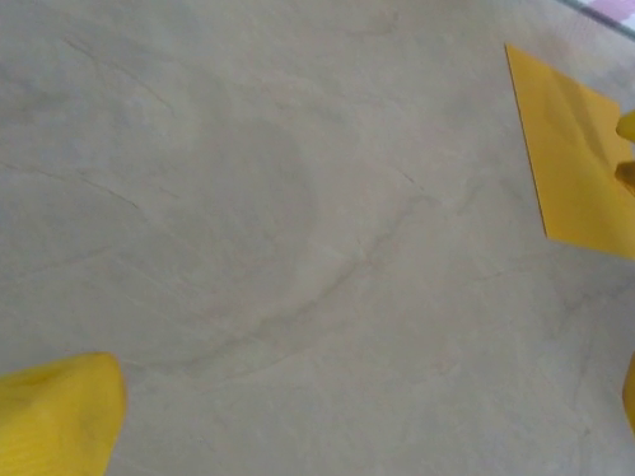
State the distance between the gripper fingertips and the sheet at (573, 157). [meters] Answer in a sentence.
Answer:
From the end effector fingertips to the sheet at (573, 157) it is 0.410m.
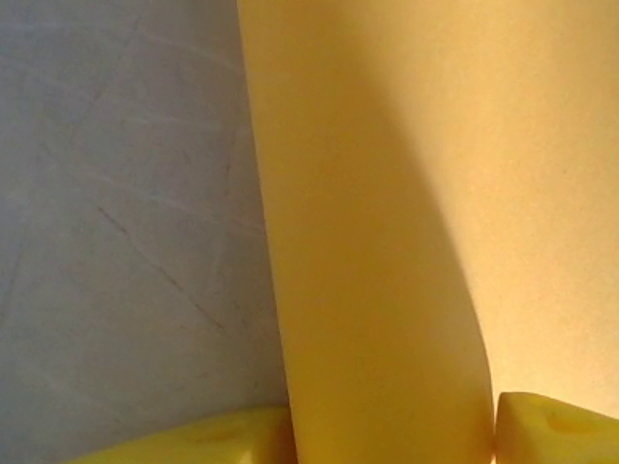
State the distance between the gripper fingertips and the sheet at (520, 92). [meters] Answer in a sentence.
Answer:
From the end effector fingertips to the sheet it is 0.053m.
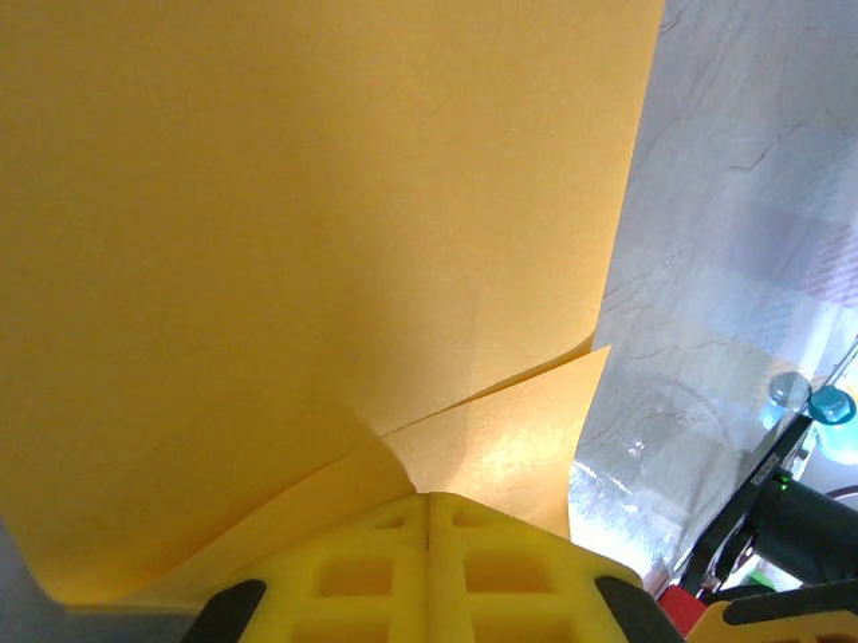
State the distance between the gripper fingertips and the paper at (309, 215). [meters] Answer in a sentence.
Answer:
From the end effector fingertips to the paper at (309, 215) it is 0.061m.
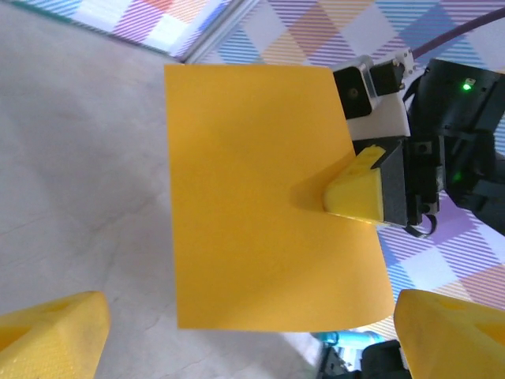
State the distance between the gripper fingertips and the sheet at (252, 197). [meters] Answer in a sentence.
Answer:
From the end effector fingertips to the sheet at (252, 197) it is 0.103m.
